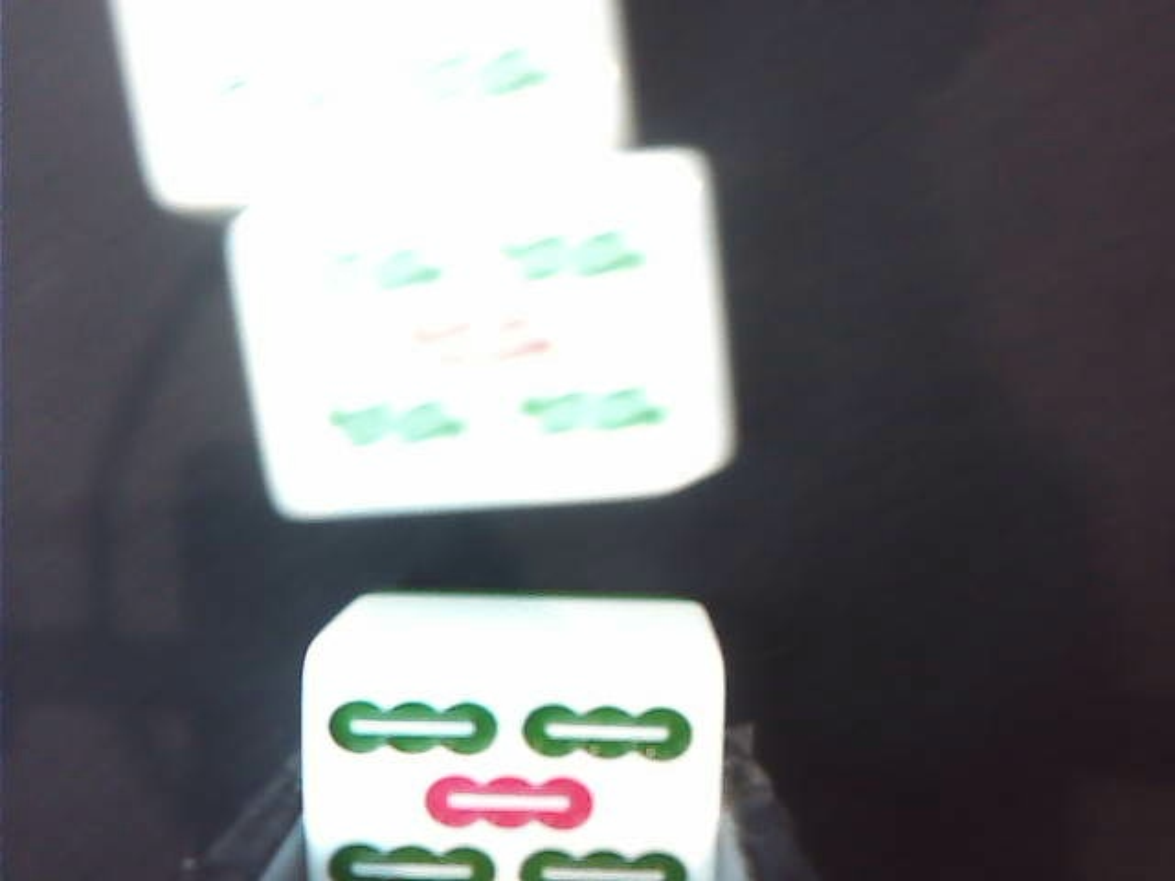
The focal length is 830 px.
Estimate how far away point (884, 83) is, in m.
0.096
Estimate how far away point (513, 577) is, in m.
0.106
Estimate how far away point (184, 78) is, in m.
0.081
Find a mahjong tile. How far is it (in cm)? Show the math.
Position in the image: (513, 746)
Endpoints: (302, 736), (724, 736)
Size in the image = 724 - 302 = 422 px
Actual size ≈ 4.4 cm
Depth = focal length × actual size / size in the image = 830 × 4.4 / 422 = 8.7 cm
